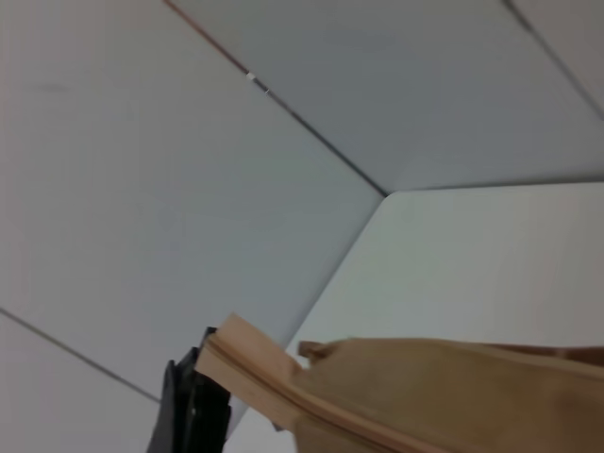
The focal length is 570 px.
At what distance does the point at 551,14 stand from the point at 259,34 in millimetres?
346

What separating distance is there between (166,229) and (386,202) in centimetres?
30.6

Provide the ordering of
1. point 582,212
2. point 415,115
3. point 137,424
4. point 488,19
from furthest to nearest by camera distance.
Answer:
point 137,424 → point 415,115 → point 582,212 → point 488,19

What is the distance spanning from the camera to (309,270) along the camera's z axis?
0.802m

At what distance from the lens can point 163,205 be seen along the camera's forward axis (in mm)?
716

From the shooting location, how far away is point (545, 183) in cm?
57.8

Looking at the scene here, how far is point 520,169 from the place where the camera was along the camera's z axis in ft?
1.909

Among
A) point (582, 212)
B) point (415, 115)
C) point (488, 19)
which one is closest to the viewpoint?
point (488, 19)

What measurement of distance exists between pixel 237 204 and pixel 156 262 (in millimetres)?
128

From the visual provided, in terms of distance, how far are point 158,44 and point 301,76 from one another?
7.14 inches

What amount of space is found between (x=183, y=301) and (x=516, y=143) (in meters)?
0.440

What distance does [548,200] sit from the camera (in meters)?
0.548

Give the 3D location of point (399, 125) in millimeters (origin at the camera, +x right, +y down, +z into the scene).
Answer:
(102, -115, 640)

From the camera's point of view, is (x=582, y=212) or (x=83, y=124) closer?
(x=582, y=212)

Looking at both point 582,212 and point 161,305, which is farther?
point 161,305

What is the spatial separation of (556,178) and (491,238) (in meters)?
0.083

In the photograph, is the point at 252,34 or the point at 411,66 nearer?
the point at 411,66

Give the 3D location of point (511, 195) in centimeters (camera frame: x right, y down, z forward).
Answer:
(21.1, -3.3, 59.7)

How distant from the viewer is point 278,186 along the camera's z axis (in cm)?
77.5

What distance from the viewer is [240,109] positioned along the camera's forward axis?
2.447 ft

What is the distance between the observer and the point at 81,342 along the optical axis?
687mm

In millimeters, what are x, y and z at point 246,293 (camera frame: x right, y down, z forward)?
(-83, 89, 769)

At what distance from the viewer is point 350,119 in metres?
0.695
